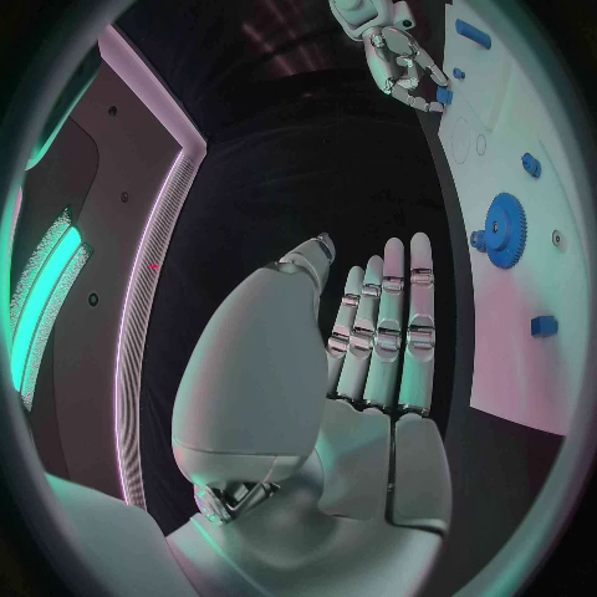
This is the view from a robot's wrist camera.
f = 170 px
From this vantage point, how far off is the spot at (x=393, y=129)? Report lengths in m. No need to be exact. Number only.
0.73

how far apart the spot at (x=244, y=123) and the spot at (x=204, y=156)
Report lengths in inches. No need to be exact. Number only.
19

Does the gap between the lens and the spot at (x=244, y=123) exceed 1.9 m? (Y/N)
N

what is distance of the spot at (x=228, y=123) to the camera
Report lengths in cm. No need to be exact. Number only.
118

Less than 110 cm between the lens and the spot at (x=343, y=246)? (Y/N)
Y

